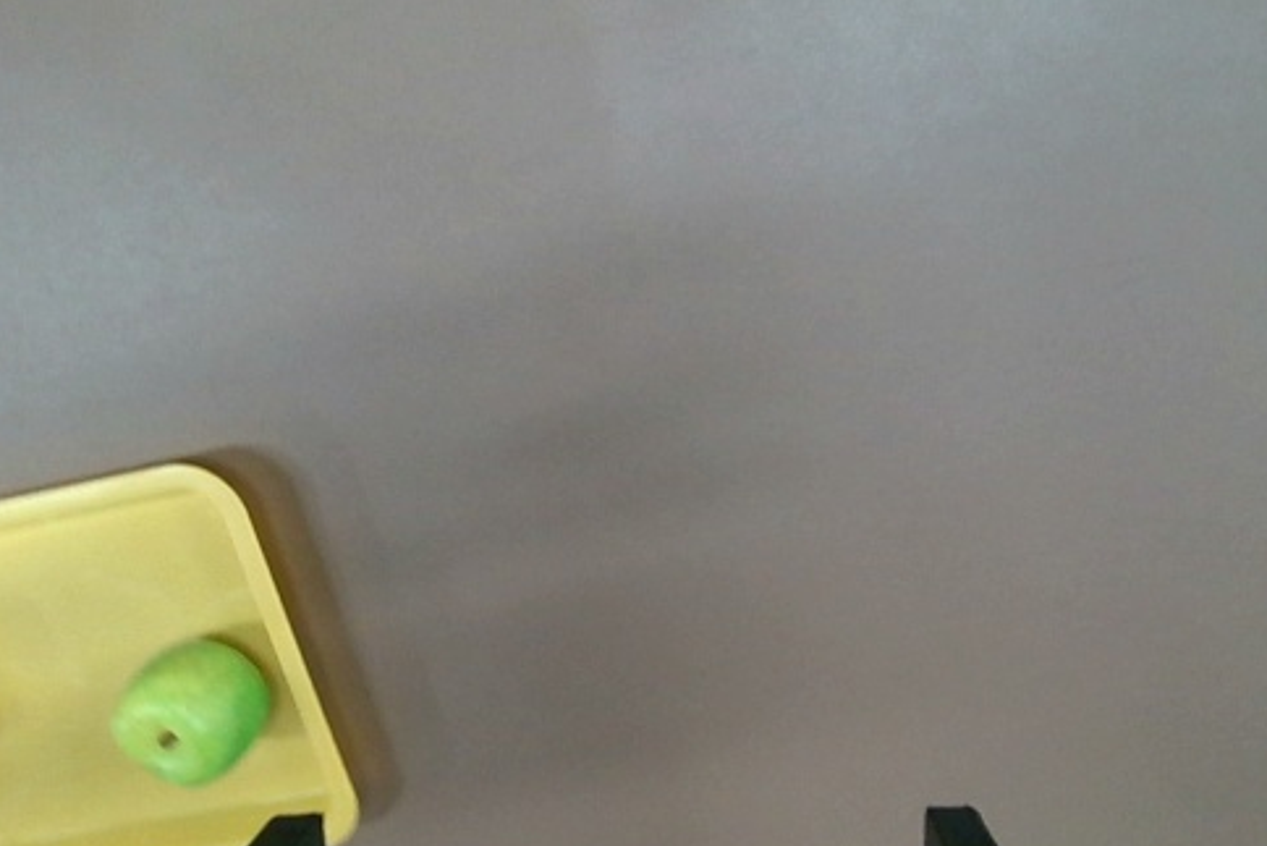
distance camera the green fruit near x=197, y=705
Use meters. 0.573 m.
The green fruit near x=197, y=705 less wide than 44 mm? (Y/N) N
